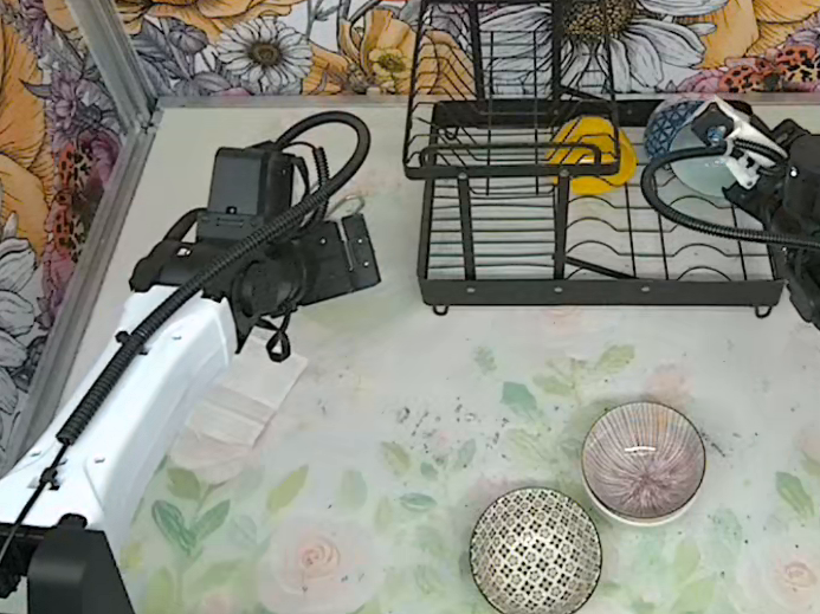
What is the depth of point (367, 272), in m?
0.79
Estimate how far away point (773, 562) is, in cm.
85.3
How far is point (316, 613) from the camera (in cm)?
82.2
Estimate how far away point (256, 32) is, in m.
1.20
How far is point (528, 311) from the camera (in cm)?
102.9
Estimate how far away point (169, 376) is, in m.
0.52
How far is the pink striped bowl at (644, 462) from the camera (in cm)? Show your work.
Edges: (599, 507), (688, 418)
Actual size ≈ 11.6 cm
Apparent size = √((688 - 599)² + (507 - 418)²) = 126 px
Focal length ≈ 900 px
Depth = focal length · actual size / apparent size = 900 · 11.6 / 126 = 82.9 cm
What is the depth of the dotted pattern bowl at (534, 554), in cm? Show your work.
Edges: (487, 602), (582, 507)
Actual size ≈ 11.7 cm
Apparent size = √((582 - 487)² + (602 - 507)²) = 134 px
Depth = focal length · actual size / apparent size = 900 · 11.7 / 134 = 78.6 cm
